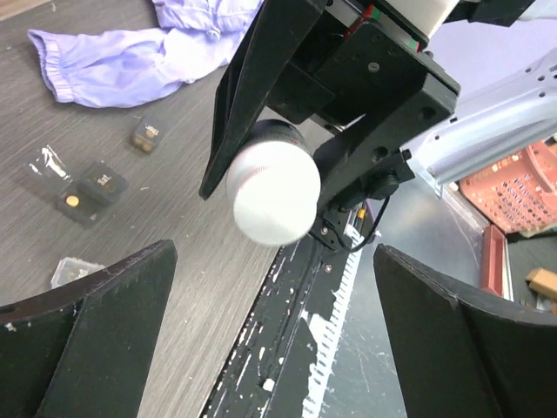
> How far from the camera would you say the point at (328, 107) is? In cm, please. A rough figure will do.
Around 21 cm.
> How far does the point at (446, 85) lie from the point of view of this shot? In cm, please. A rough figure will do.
Around 16 cm.
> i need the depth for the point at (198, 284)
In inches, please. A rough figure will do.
Around 14 in.
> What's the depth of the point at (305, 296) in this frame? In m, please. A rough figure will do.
Around 0.44 m.
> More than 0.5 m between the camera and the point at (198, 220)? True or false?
False.
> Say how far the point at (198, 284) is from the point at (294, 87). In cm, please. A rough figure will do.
Around 25 cm.
